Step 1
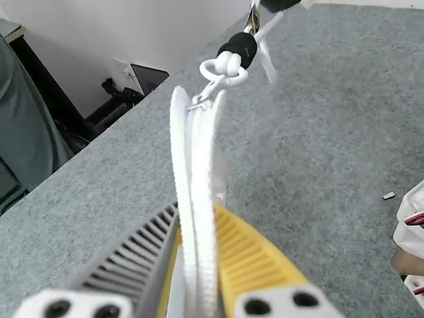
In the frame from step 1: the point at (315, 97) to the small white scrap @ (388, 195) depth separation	17.1 centimetres
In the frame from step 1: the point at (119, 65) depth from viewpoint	150.2 centimetres
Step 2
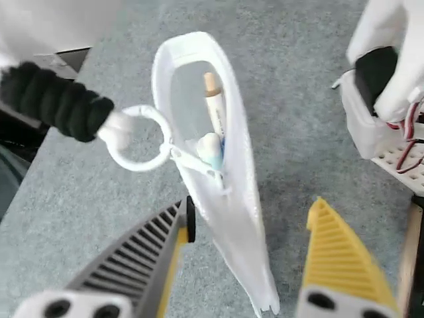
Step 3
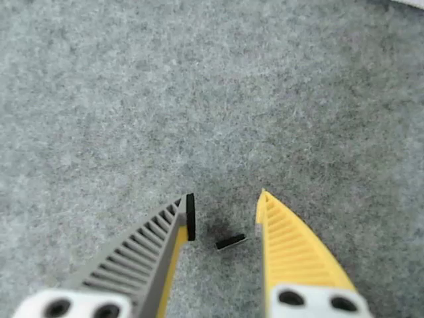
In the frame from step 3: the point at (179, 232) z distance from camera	11.0 centimetres
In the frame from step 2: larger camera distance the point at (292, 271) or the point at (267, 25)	the point at (267, 25)
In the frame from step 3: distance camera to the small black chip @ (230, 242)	13.0 centimetres
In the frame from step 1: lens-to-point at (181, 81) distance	71.9 centimetres
